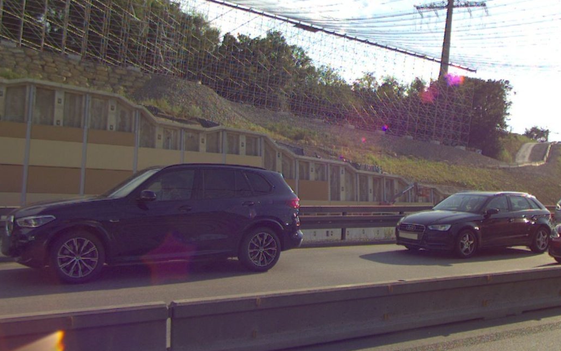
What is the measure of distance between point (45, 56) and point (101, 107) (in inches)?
744

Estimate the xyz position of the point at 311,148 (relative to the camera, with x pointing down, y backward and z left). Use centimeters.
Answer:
(-335, -6935, -391)

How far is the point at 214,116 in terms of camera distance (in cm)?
7268

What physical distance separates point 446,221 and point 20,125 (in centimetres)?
4716

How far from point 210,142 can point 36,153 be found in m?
18.1

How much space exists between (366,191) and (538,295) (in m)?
66.1

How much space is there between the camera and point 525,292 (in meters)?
6.60

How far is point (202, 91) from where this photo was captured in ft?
249

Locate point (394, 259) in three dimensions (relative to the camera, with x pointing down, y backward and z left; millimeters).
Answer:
(1575, -10500, -2231)

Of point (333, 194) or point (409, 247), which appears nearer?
point (409, 247)

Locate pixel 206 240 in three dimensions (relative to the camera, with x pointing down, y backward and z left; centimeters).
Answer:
(100, -869, 119)

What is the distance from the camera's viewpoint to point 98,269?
8.46 metres

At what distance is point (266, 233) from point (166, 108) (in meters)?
59.3

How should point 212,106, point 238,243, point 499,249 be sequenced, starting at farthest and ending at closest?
1. point 212,106
2. point 499,249
3. point 238,243

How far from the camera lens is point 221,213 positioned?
29.0 ft

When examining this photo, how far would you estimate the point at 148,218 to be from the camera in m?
8.24

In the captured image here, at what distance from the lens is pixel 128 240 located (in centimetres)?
814

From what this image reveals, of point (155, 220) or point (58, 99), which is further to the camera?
point (58, 99)

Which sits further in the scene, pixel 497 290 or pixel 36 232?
pixel 36 232

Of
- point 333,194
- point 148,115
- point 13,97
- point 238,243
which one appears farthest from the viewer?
point 333,194

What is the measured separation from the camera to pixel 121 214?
808cm

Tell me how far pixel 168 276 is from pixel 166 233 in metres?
0.64

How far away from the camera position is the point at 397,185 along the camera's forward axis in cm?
7660
